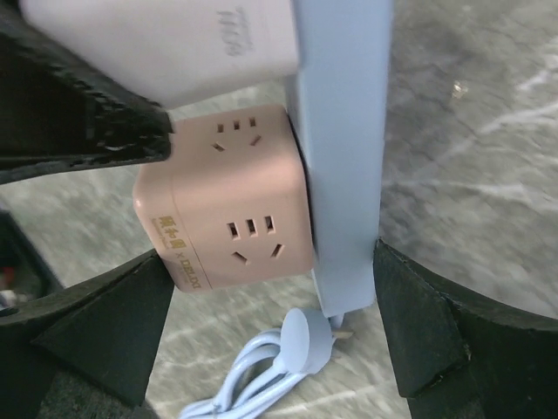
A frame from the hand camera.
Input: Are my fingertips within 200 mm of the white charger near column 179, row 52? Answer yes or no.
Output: yes
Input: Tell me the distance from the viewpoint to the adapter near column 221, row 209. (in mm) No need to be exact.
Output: 108 mm
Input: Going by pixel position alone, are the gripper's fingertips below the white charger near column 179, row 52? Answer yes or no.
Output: yes
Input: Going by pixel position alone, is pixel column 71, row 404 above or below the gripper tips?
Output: below
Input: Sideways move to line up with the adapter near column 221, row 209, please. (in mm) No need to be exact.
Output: left by 15 mm
